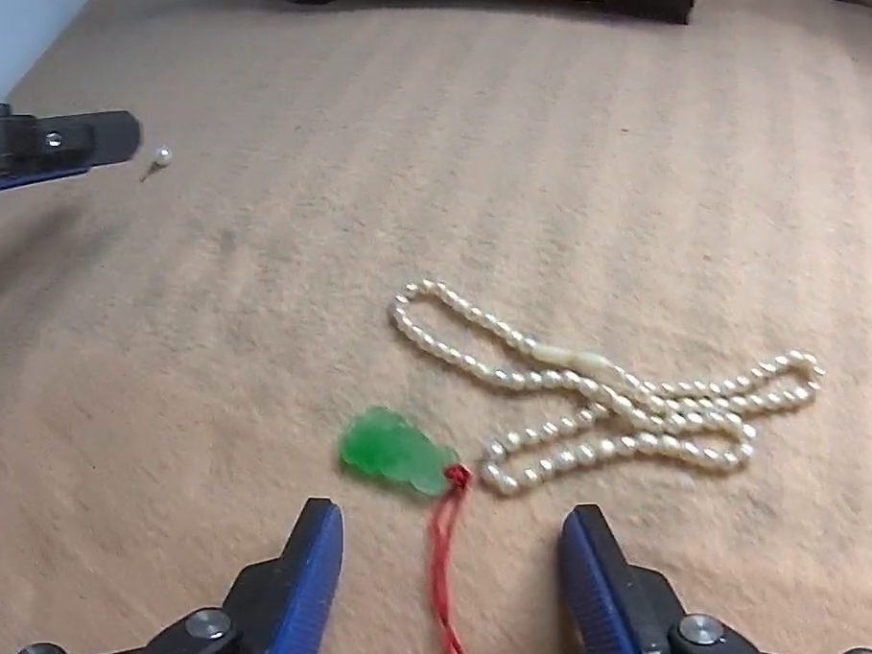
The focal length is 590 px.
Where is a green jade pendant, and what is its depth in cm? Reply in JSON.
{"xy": [395, 452], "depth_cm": 13.9}
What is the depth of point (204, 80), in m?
0.257
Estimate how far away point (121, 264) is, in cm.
19.8
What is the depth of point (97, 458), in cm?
15.7
